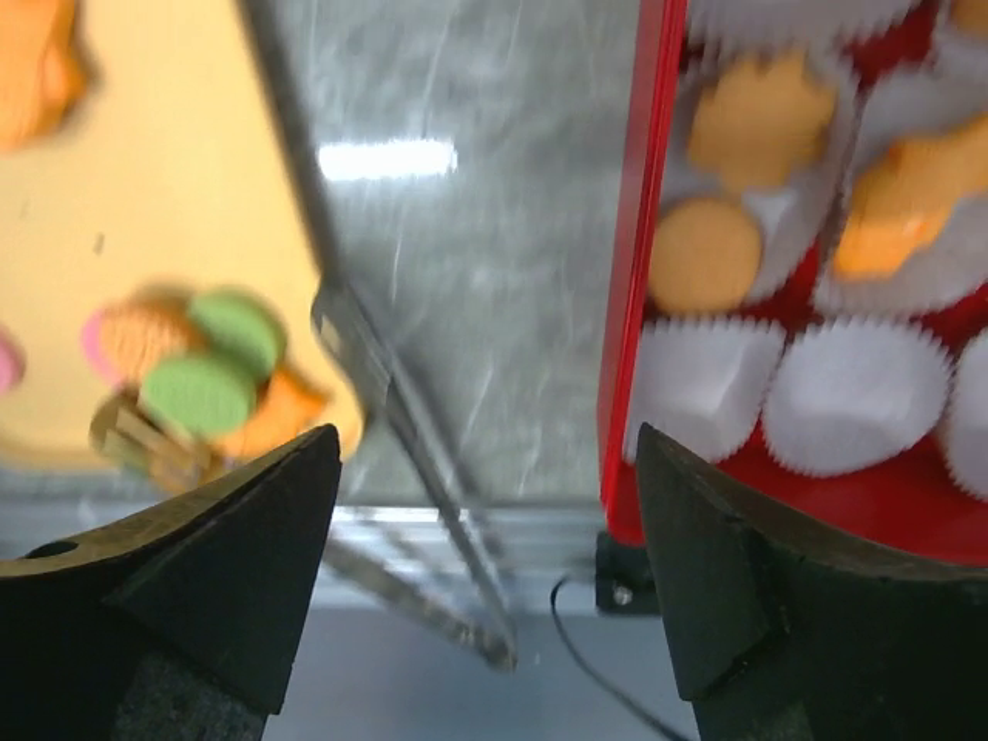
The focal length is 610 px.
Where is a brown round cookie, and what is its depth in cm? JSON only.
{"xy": [704, 263], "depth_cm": 21.5}
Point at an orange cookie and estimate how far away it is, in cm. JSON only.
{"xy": [763, 119], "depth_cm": 18.5}
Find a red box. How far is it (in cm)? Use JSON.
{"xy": [903, 505], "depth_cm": 25.1}
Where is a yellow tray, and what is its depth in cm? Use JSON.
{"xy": [159, 186], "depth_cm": 23.3}
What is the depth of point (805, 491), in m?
0.257
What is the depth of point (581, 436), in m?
0.293
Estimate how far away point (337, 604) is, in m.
0.395
